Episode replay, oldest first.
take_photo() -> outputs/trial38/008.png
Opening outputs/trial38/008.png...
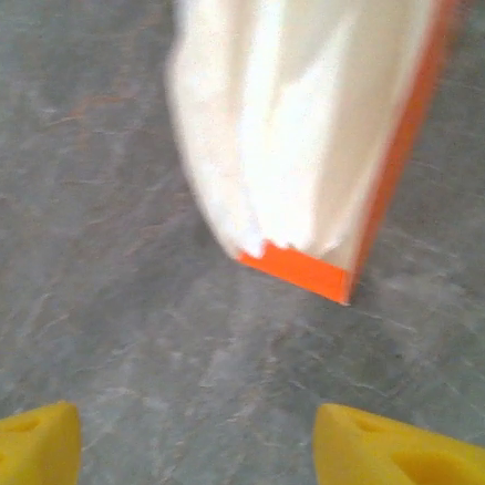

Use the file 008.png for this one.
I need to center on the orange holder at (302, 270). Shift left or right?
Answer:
right
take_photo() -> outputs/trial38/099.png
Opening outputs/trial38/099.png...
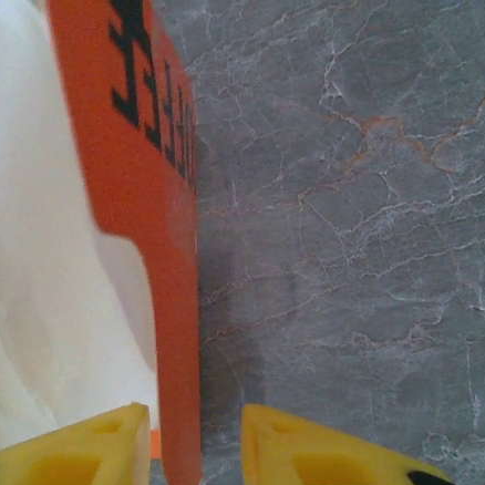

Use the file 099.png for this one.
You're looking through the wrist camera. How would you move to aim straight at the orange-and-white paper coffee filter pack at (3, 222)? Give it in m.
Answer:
0.074 m to the left, 0.014 m up
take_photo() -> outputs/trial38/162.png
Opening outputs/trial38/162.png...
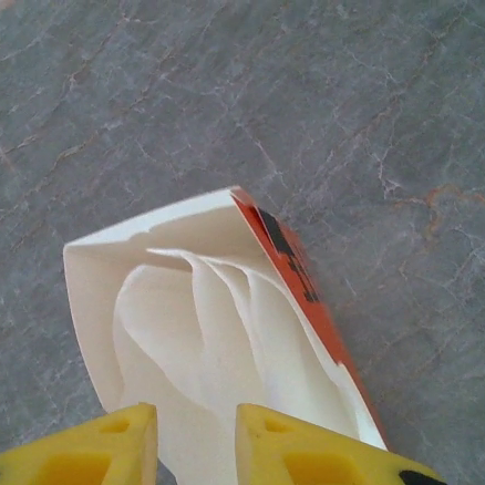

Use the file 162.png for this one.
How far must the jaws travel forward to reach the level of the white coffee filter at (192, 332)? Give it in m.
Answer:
0.039 m
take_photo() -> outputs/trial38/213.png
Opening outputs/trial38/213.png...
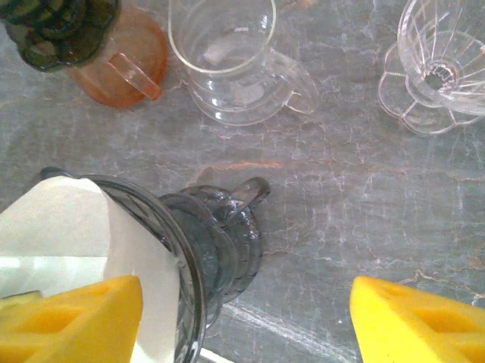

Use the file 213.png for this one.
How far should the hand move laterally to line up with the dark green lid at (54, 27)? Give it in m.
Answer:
0.146 m to the left
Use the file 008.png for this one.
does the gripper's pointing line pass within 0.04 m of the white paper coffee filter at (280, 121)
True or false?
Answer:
false
